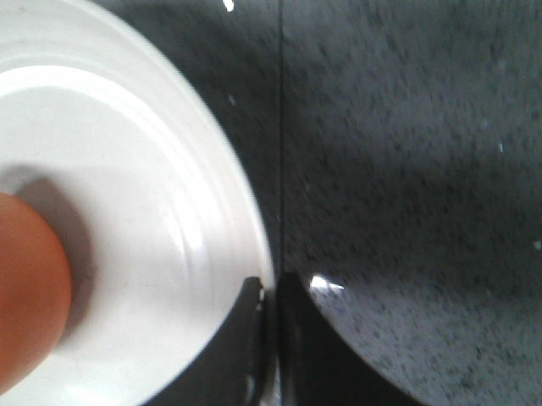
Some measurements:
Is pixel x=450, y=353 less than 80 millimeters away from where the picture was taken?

No.

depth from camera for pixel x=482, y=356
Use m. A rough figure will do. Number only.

0.19

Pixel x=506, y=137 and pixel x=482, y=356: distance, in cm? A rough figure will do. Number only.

10

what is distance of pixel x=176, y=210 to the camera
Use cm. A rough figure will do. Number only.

16

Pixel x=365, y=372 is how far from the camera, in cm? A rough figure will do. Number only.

7

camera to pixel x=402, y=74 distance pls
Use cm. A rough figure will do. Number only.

19

